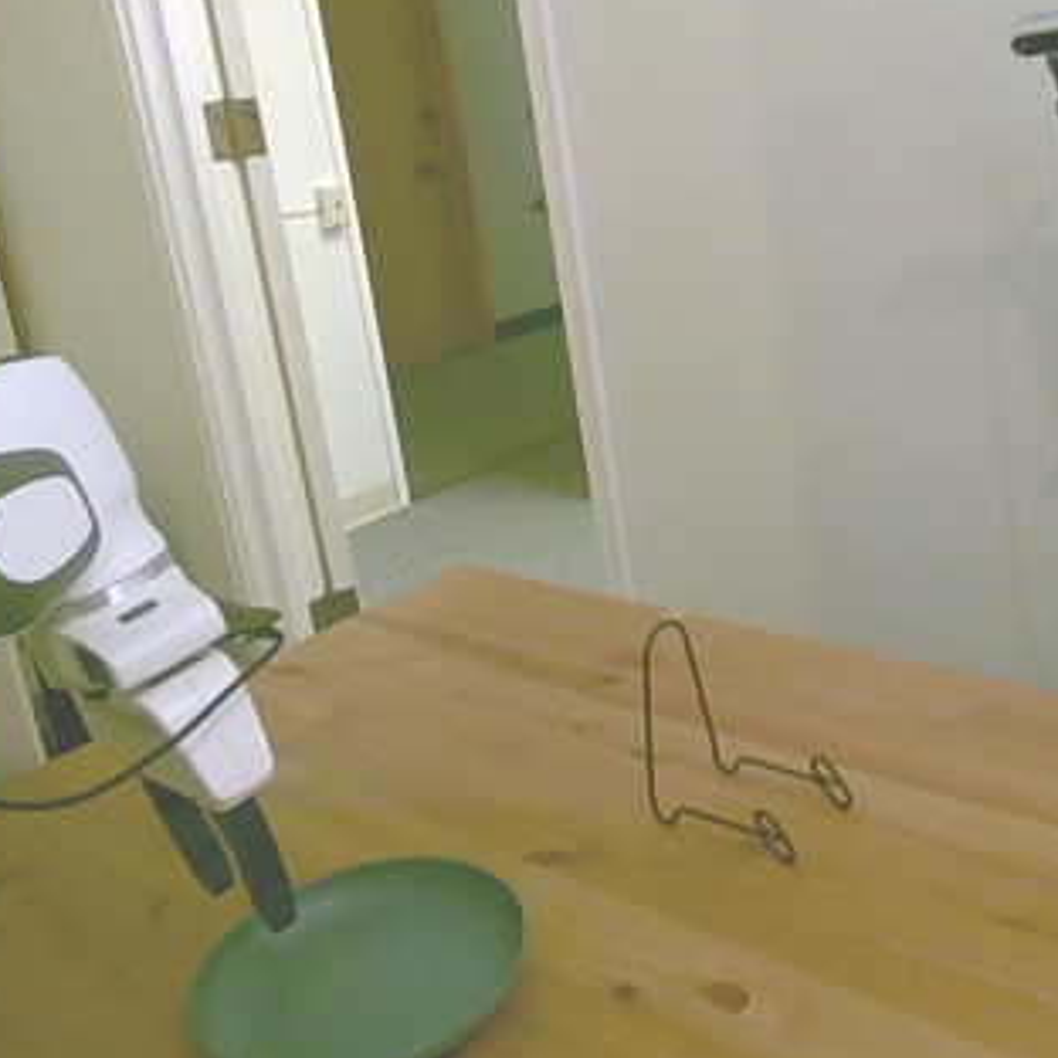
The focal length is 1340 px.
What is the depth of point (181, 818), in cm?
81.8
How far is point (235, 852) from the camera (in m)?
0.741
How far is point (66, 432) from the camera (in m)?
0.705
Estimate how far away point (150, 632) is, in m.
0.693
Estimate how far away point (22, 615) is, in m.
0.638
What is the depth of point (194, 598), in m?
0.720
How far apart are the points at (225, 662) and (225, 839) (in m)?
0.108
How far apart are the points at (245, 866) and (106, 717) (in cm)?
12.7
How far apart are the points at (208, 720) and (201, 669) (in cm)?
2.7
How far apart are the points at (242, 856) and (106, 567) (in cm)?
17.8
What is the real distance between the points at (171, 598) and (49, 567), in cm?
8.4
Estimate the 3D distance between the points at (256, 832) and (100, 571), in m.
0.170
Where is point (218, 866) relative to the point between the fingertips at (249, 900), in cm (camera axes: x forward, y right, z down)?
2.9, -2.8, -1.0
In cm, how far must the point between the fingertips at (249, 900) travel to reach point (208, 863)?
4.4
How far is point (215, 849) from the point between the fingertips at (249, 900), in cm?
4.6
